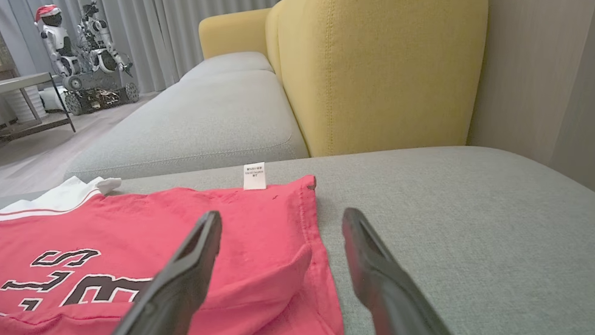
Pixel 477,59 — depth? 562 mm.
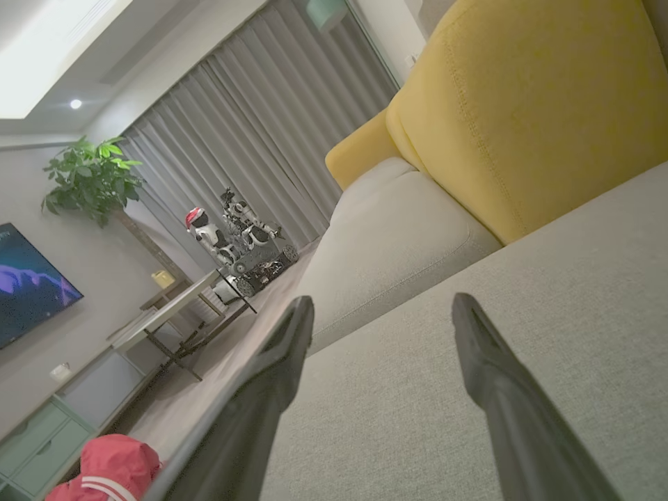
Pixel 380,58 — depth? 3407 mm.
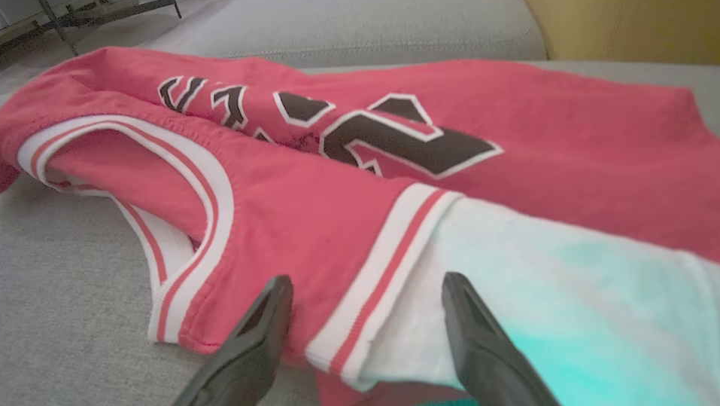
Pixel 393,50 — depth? 519 mm.
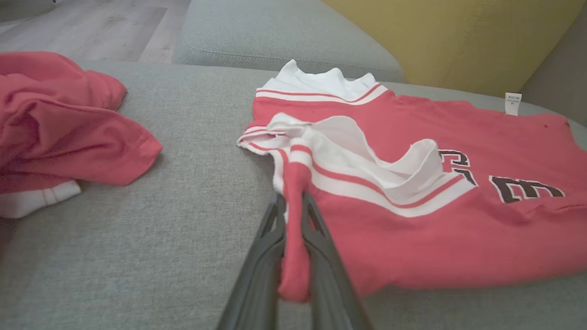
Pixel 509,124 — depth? 305 mm.
